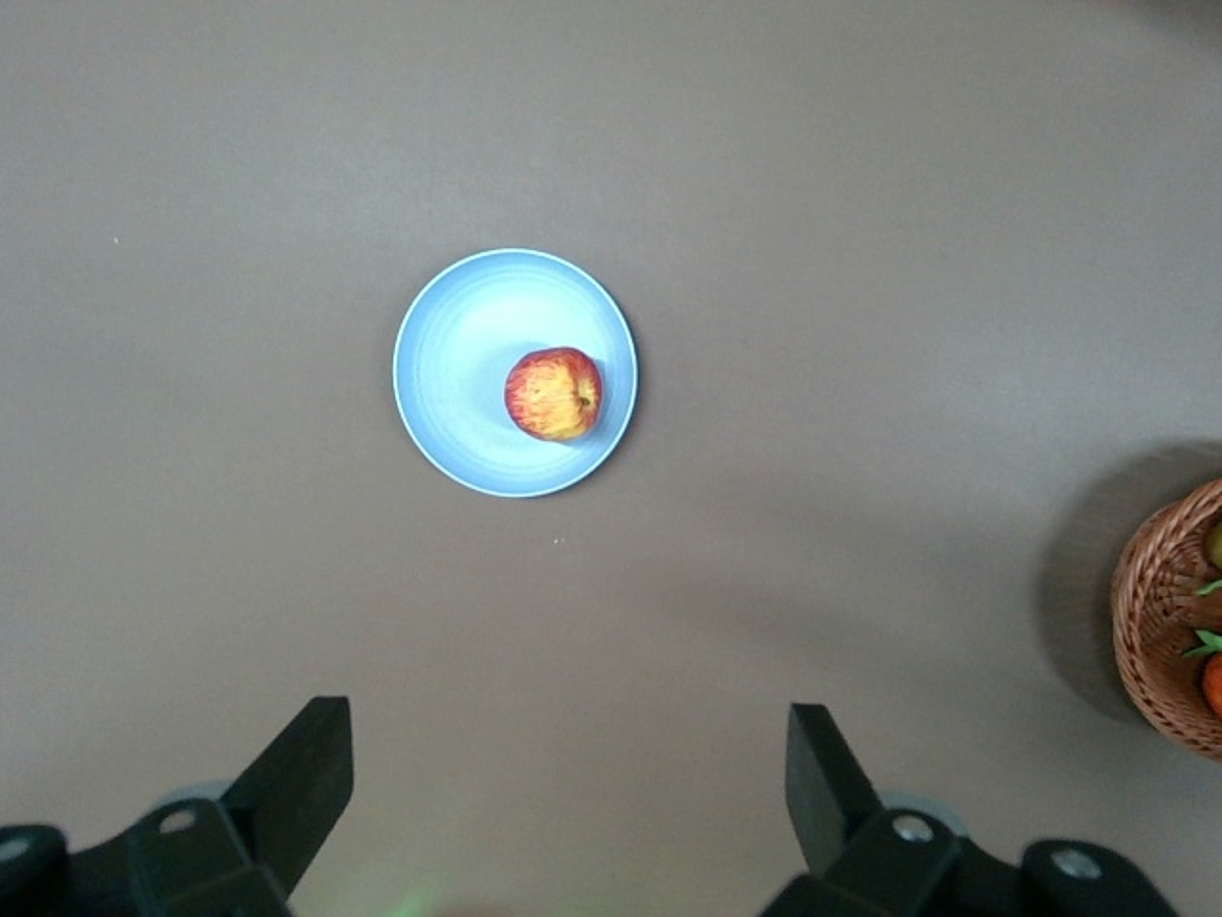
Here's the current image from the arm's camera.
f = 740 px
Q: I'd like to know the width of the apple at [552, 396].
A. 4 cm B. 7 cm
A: B. 7 cm
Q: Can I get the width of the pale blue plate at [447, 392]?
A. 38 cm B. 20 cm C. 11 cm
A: B. 20 cm
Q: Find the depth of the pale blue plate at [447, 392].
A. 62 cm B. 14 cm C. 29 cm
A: A. 62 cm
